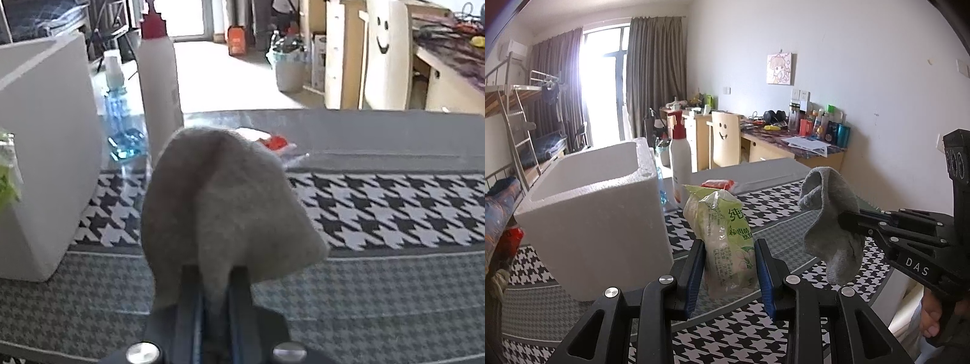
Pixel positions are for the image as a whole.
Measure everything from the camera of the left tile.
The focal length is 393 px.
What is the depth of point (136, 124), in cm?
44.8
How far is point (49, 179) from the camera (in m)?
0.30
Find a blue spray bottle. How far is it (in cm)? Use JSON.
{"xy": [117, 119], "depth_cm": 43.2}
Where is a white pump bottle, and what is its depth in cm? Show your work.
Location: (159, 86)
Edges: (139, 79), (178, 74)
Size in pixels = sqrt((178 - 139)**2 + (79 - 74)**2) = 39 px
Physical size ~ 3.8 cm
Depth = focal length * physical size / size in pixels = 393 * 3.8 / 39 = 38.3 cm
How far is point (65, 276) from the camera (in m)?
0.31
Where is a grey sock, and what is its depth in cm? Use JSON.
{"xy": [226, 209], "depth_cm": 11.9}
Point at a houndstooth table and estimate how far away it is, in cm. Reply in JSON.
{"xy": [405, 215], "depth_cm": 34.2}
